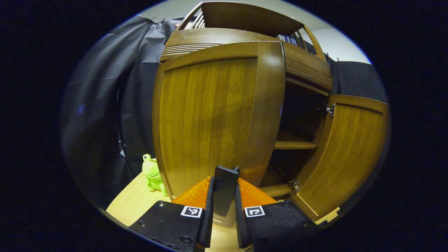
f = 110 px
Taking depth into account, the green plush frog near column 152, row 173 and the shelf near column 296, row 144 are 56.0cm apart.
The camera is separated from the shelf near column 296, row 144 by 30.3cm.
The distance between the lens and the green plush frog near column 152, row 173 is 36.6cm.
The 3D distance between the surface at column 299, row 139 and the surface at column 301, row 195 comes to 28.1cm.
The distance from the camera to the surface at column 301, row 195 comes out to 30.2cm.
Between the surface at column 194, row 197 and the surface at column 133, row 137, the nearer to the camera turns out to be the surface at column 194, row 197.
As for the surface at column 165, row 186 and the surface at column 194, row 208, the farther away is the surface at column 165, row 186.
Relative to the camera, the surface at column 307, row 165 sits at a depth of 33.7cm.
